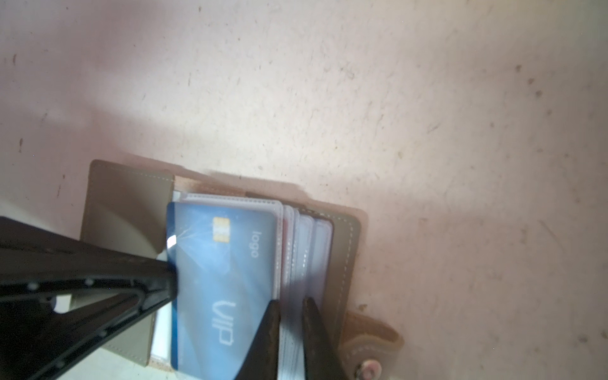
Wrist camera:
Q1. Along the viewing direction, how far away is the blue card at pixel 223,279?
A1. 101 mm.

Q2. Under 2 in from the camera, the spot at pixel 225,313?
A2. Nope.

